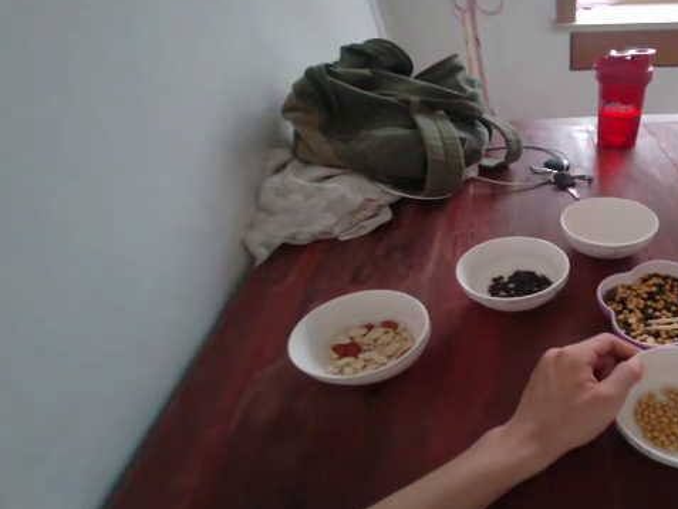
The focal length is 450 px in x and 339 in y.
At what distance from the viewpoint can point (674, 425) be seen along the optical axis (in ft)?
0.982

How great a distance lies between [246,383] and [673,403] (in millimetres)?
394

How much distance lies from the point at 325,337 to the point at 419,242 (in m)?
0.203

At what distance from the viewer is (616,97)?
0.626 metres

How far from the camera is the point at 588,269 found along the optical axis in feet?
1.613

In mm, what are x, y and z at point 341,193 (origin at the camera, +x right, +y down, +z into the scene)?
(3, -107, 653)

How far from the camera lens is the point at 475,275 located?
1.639 ft

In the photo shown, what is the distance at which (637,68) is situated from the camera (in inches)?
23.05

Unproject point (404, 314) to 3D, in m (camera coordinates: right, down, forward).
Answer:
(0.061, 0.082, 0.487)

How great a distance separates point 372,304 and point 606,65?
599 millimetres

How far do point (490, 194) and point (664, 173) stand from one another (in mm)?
291

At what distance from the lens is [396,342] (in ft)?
1.519

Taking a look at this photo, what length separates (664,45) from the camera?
147.7 cm

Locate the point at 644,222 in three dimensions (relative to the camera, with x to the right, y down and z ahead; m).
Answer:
(0.331, -0.050, 0.442)

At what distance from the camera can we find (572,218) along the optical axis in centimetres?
48.3

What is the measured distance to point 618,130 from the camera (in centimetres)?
65.0
